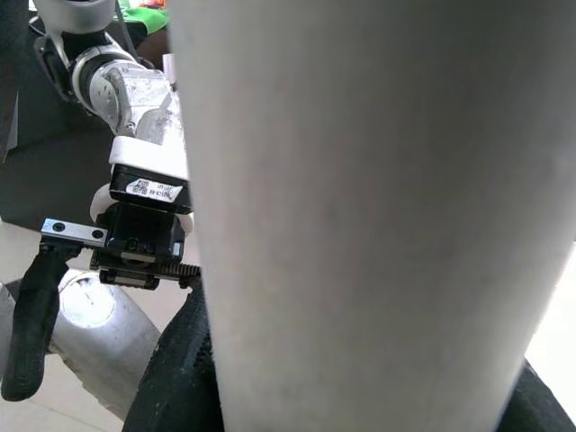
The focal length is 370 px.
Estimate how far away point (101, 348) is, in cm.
29.8
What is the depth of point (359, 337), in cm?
5.3
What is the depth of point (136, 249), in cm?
21.0
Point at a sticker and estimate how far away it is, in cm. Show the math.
Pixel: (142, 188)
Edge pixels: (127, 185), (177, 195)
Size in pixels = sqrt((177 - 127)**2 + (195 - 185)**2) = 51 px
Real size ~ 2.6 cm
Distance from the camera = focal length * real size / size in pixels = 370 * 2.6 / 51 = 18.9 cm
